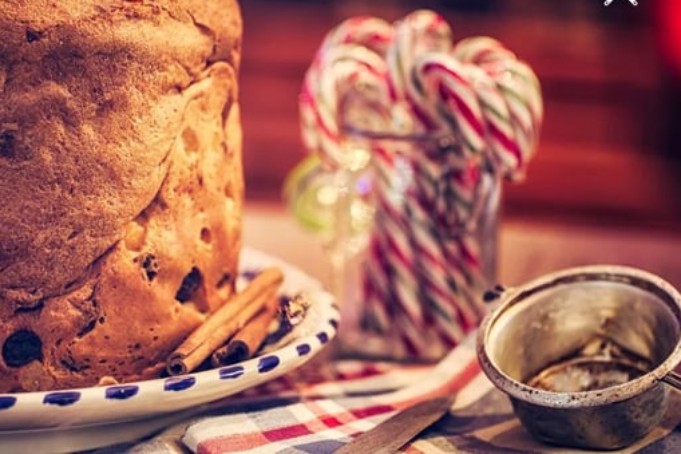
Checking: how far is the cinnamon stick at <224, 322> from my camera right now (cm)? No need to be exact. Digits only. 73
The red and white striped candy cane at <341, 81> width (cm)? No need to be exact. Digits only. 4
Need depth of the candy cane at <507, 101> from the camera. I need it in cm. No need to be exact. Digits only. 79
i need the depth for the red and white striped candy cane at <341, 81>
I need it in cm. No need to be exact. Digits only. 82
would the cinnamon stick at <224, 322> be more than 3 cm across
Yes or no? No
